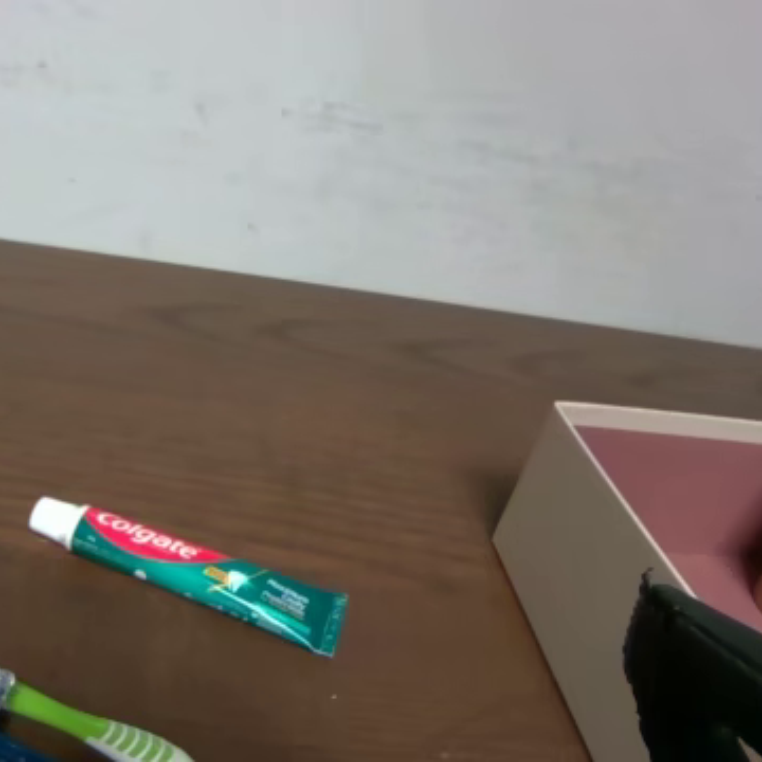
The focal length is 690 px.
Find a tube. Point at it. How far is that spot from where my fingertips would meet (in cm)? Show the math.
Where the fingertips would meet: pixel (280, 625), depth ≈ 9.5 cm
Tube: pixel (227, 583), depth ≈ 29.8 cm
Ahead = object depth − fingertip depth = 29.8 − 9.5 = 20.3 cm
Right of the fingertips ≈ -2.5 cm
Down from the fingertips ≈ 5.3 cm
Distance = √(ahead² + right² + down²) = √(20.3² + (-2.5)² + 5.3²) = 21.1 cm
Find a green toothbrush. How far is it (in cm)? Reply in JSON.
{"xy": [30, 708], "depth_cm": 24.2}
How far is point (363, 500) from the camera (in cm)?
38.2
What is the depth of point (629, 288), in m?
0.640
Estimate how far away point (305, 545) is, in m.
0.344
